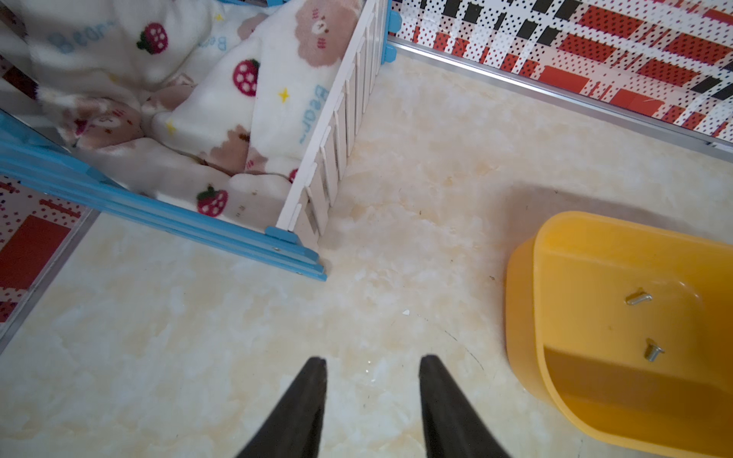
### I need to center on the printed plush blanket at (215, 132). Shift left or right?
Left

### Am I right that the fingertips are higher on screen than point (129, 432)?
Yes

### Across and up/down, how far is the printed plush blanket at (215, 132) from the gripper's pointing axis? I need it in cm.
14.8 centimeters to the left, then 5.2 centimeters up

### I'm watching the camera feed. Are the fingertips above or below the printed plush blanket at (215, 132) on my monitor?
Below

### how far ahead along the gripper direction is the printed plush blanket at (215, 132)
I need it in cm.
About 19.4 centimeters

